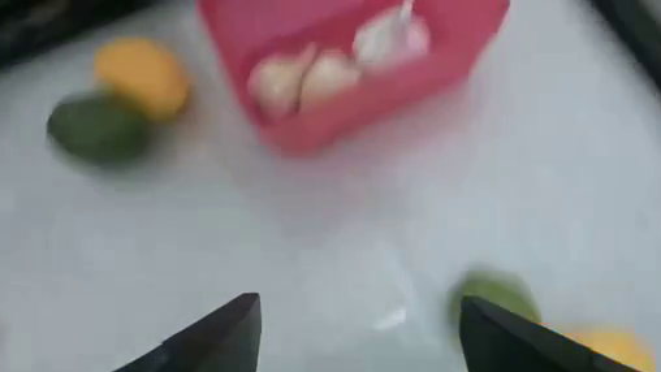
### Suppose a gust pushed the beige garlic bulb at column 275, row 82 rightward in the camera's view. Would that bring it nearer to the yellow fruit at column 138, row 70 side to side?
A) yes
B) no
B

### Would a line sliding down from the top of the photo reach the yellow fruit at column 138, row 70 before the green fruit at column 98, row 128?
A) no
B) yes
B

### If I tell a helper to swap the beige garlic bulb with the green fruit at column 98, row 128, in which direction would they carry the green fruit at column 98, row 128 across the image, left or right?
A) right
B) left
A

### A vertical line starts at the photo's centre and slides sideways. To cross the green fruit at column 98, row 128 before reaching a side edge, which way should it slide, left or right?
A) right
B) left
B

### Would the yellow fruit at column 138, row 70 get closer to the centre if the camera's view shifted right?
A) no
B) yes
A

